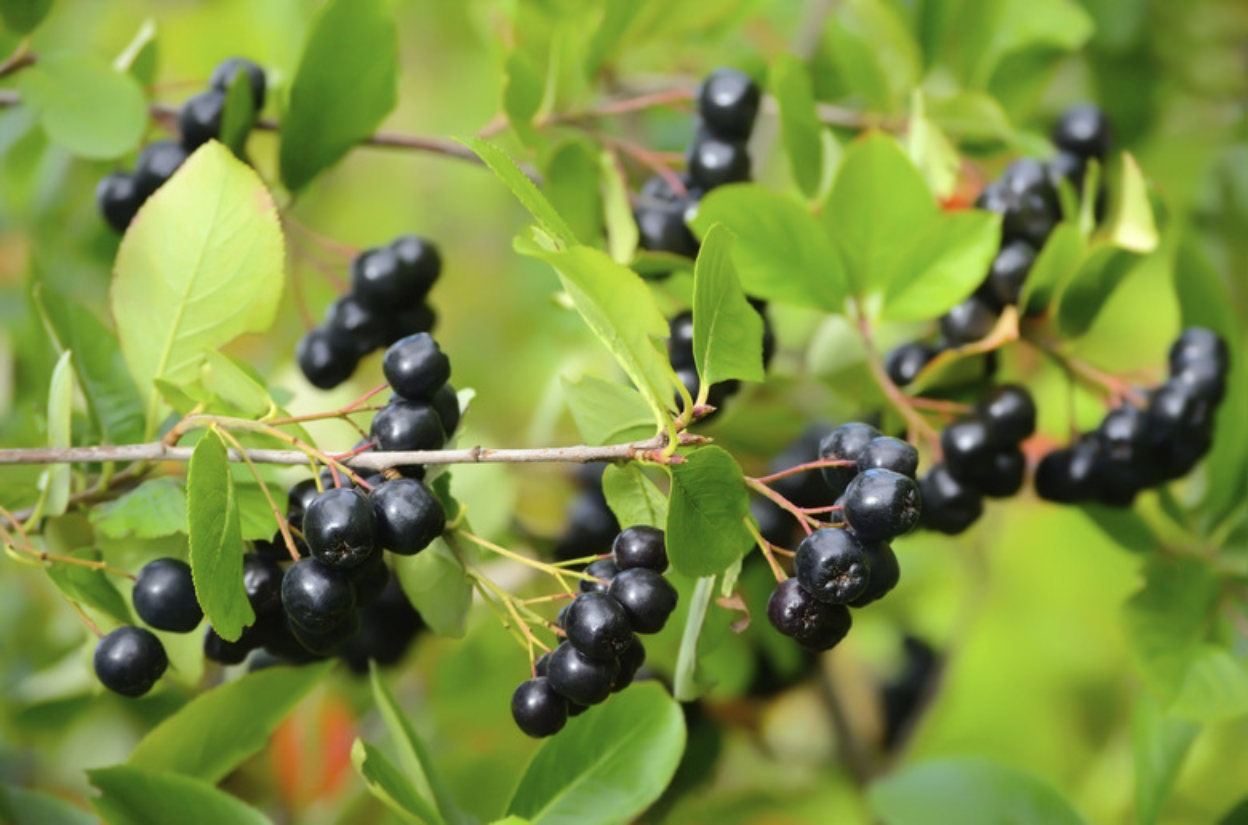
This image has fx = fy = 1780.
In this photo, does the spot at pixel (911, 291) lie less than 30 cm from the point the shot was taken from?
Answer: yes
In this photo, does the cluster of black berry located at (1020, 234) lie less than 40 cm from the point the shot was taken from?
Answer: yes
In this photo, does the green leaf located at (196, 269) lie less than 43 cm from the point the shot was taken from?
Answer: yes
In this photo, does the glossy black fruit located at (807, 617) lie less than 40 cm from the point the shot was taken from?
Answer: yes
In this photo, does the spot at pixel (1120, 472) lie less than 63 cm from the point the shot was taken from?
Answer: yes
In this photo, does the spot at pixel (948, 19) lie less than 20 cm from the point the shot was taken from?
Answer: no
